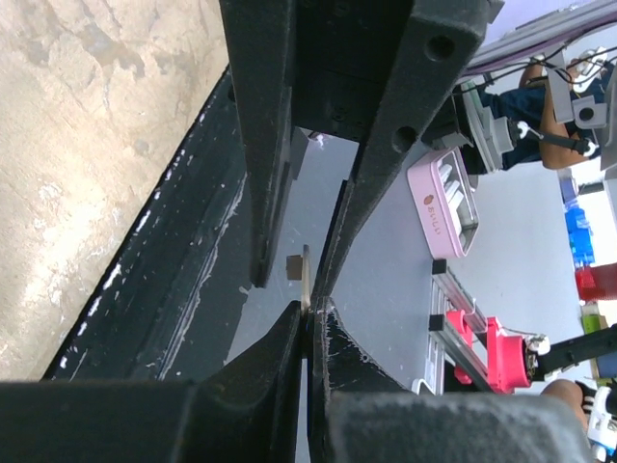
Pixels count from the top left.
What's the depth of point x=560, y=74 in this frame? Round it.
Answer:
69 centimetres
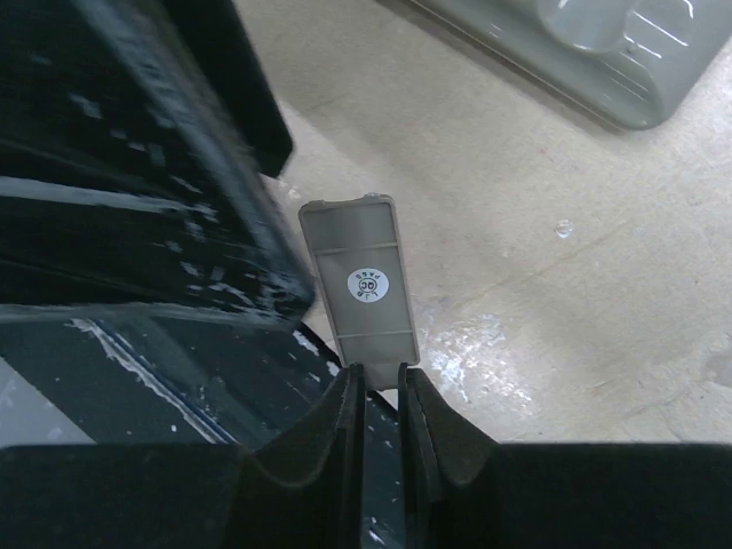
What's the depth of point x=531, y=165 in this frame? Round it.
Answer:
17 centimetres
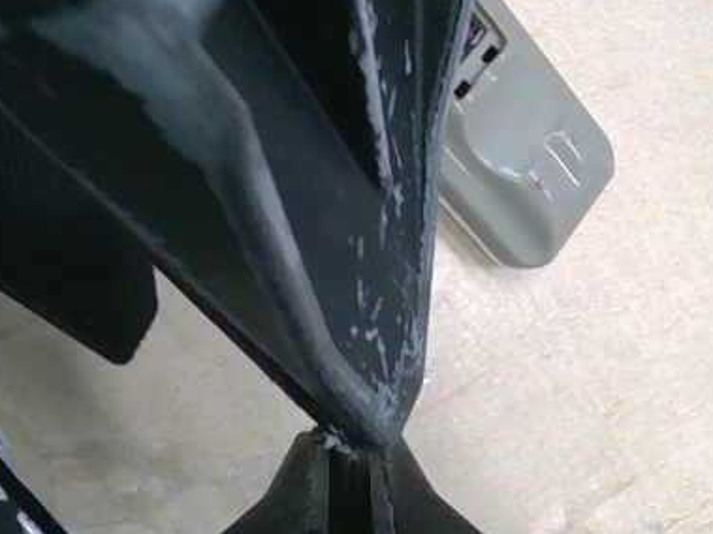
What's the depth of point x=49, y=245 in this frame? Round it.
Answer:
13 centimetres
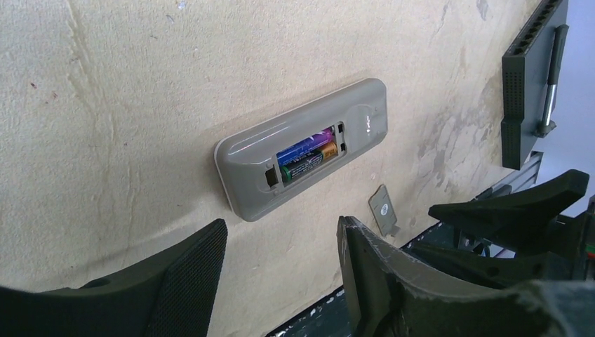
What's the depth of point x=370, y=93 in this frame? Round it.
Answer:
20 centimetres
